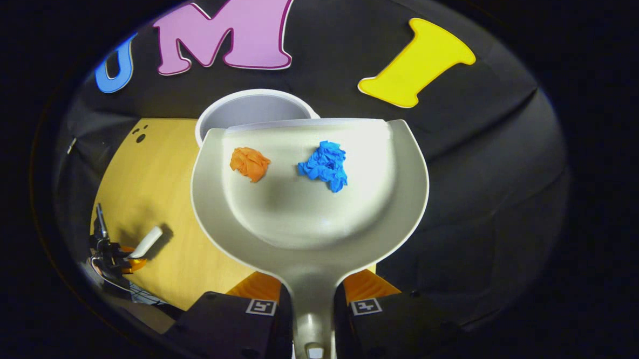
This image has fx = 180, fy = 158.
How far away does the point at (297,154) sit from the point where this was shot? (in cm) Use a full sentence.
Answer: Along the camera's viewing axis, the point at (297,154) is 16.2 cm out.
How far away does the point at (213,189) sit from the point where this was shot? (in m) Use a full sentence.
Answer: The camera is separated from the point at (213,189) by 0.143 m.
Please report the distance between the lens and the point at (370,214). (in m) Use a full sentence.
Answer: The distance between the lens and the point at (370,214) is 0.147 m.
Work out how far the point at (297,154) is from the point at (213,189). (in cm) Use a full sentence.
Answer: The segment joining the point at (297,154) and the point at (213,189) has a length of 9.0 cm.
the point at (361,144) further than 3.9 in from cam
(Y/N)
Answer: Y
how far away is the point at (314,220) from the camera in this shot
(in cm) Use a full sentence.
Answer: From the viewpoint of this photo, the point at (314,220) is 14.8 cm away.
